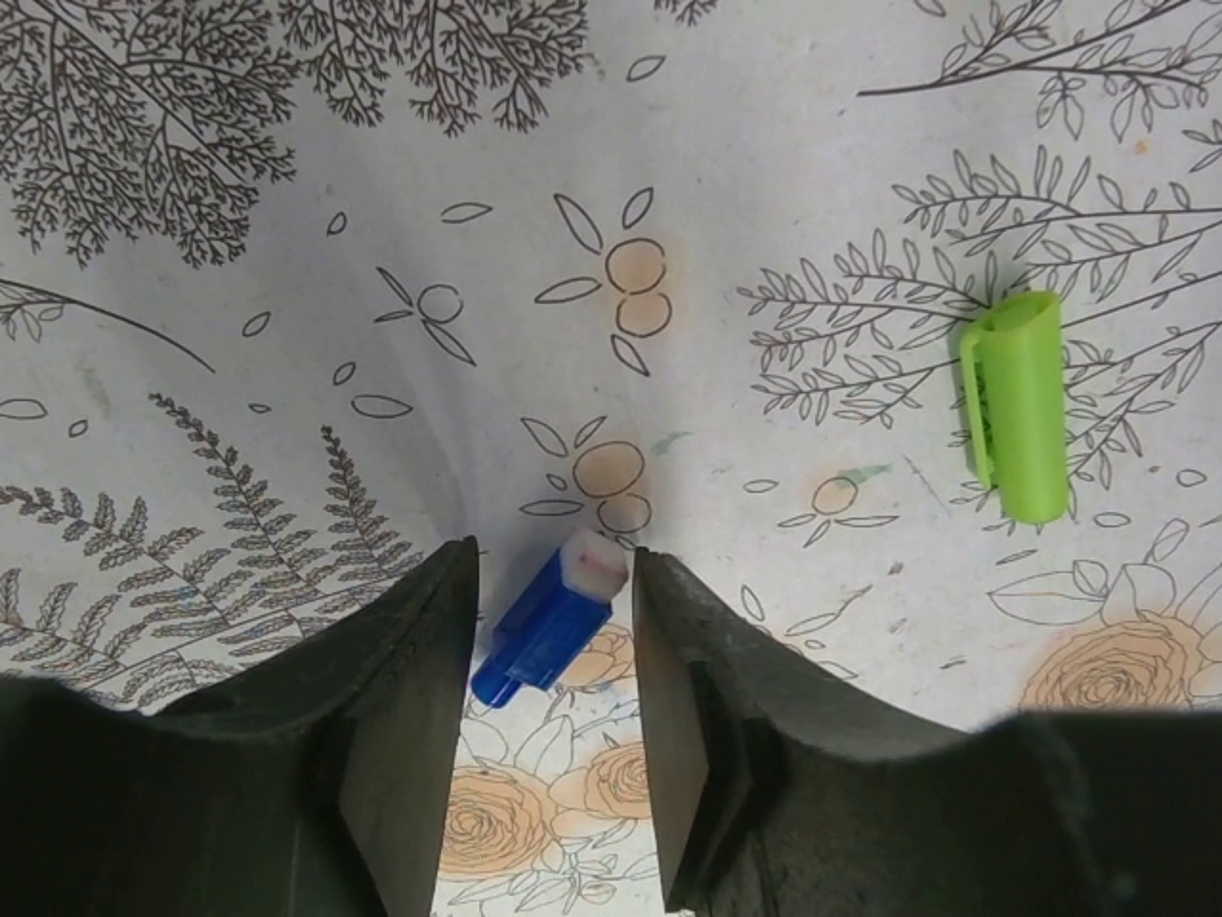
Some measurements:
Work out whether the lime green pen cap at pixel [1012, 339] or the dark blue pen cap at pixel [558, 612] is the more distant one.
The dark blue pen cap.
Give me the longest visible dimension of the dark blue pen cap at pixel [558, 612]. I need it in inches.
1.6 in.
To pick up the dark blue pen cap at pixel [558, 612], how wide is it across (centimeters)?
1.5 cm.
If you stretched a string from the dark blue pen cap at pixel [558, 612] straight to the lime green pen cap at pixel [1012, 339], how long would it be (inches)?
3.5 in.
